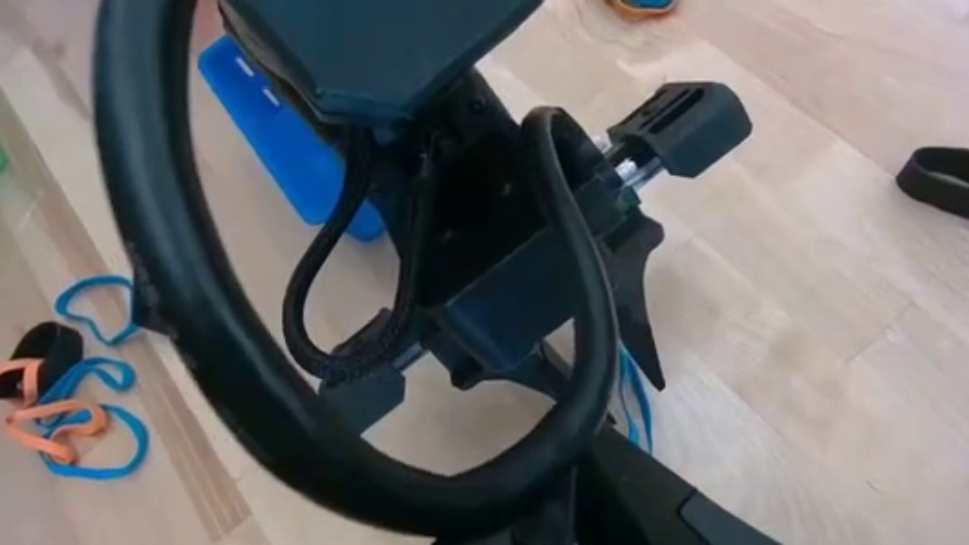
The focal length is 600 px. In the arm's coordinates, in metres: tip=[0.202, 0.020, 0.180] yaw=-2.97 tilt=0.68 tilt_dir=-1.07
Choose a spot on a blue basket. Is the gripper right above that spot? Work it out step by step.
Blue basket: at (302, 161)
Going straight down, the gripper lands at: (642, 480)
Gap right in the image ~ -0.166 m
Gap up in the image ~ 0.163 m
Image right, in the arm's axes = (cos(yaw), sin(yaw)) = (cos(-2.97), sin(-2.97)) = (-0.985, -0.171)
Image up, in the arm's axes = (-sin(yaw), cos(yaw)) = (0.171, -0.985)
Move = gap right * image right + gap up * image up = -0.166 * (-0.985, -0.171) + 0.163 * (0.171, -0.985) = (0.191, -0.132) m
New position = tip + move = (0.202, 0.020) + (0.191, -0.132) = (0.393, -0.112) m
Distance to move = sqrt(0.191**2 + (-0.132)**2) = 0.232 m
Lined up (within 0.02 m)? 0.232 >= 0.02, so no
